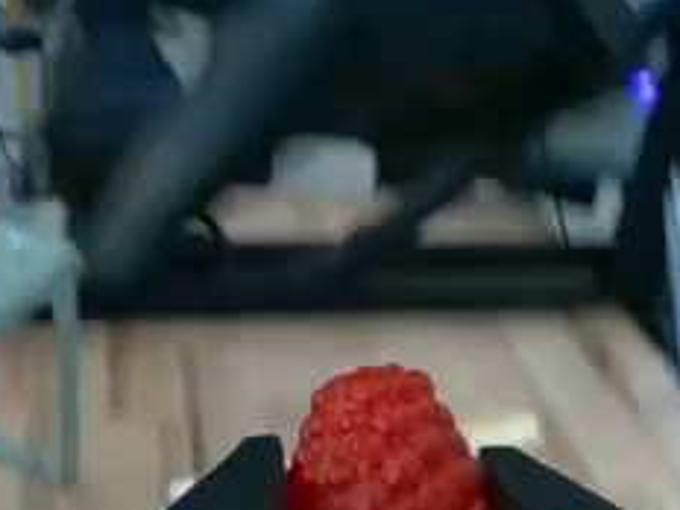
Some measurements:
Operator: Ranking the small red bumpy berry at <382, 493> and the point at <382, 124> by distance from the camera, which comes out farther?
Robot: the point at <382, 124>
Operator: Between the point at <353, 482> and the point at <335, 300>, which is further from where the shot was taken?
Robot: the point at <335, 300>
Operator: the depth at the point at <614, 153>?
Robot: 0.749 meters
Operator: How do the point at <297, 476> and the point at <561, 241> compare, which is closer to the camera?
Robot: the point at <297, 476>
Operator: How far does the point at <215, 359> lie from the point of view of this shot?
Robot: 0.573 meters
